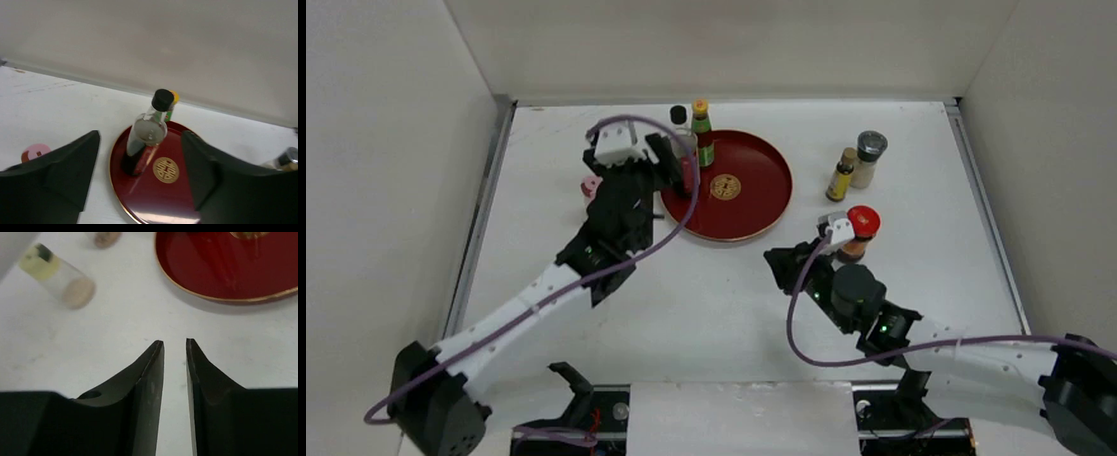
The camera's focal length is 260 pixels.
- L/R offset from the jaws to the cream bottle at (59, 274): 181 mm to the left
- forward gap from the fingertips along the approach axis to the cream bottle at (59, 274): 208 mm
